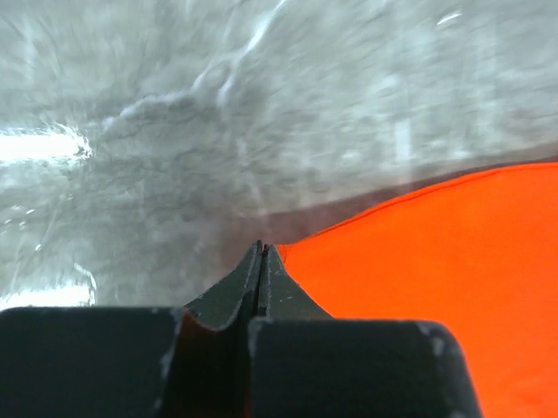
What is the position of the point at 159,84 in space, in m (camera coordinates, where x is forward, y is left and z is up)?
(0.185, 0.064, 0.069)

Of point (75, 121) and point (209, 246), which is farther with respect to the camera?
point (209, 246)

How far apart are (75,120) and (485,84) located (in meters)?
0.31

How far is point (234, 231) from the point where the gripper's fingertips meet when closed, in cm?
7.3

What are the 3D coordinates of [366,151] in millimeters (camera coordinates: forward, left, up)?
(251, -65, 44)

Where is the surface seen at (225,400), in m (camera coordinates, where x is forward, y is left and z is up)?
(0.062, 0.010, -0.035)

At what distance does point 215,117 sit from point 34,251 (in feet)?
0.39

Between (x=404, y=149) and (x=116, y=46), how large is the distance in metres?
0.21

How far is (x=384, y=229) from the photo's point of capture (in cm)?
26.3

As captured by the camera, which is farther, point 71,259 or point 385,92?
point 385,92

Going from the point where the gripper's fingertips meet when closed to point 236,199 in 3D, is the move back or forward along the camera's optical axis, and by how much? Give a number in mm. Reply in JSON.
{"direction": "forward", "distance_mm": 66}

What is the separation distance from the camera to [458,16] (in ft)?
0.87

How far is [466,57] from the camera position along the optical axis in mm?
276

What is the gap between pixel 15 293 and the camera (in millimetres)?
174

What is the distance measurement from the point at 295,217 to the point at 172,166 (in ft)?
0.29

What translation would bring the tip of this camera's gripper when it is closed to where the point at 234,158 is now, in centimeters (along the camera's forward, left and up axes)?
(6.1, 2.1, 5.0)

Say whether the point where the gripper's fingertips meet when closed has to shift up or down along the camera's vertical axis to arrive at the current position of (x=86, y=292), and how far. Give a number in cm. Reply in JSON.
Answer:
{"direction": "down", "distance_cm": 2.7}

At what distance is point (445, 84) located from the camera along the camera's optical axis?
271 millimetres

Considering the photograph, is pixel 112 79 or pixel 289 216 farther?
pixel 289 216

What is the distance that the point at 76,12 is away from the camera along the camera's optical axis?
0.16m

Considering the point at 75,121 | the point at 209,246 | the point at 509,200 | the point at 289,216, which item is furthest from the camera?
the point at 509,200

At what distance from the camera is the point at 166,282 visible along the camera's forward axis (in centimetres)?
20.6

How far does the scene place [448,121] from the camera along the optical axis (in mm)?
280

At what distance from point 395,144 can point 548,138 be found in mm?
205

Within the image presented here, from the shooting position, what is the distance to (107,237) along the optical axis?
0.19 metres

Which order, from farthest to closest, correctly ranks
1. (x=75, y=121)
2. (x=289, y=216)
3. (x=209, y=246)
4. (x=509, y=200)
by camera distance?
(x=509, y=200), (x=289, y=216), (x=209, y=246), (x=75, y=121)
